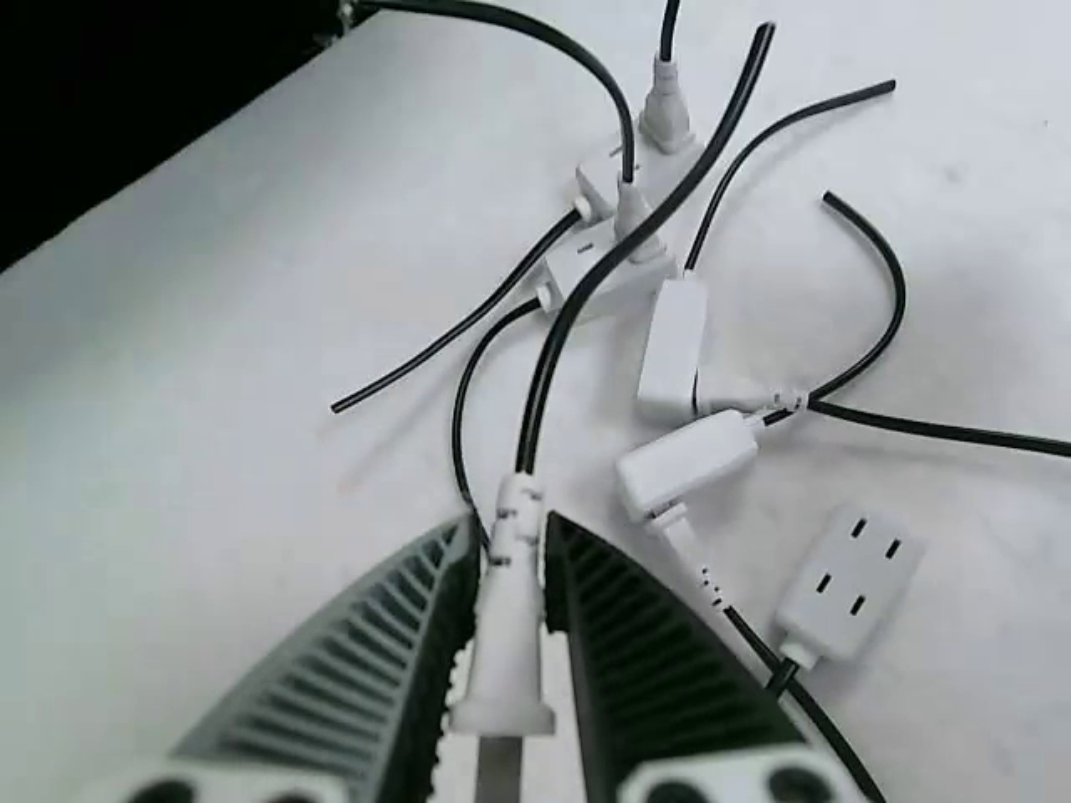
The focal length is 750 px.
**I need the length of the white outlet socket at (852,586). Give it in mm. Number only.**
51

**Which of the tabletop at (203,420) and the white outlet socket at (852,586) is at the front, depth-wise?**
white outlet socket

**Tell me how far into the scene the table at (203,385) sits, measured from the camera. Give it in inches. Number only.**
13.7

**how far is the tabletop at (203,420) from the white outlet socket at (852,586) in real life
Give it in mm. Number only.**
276

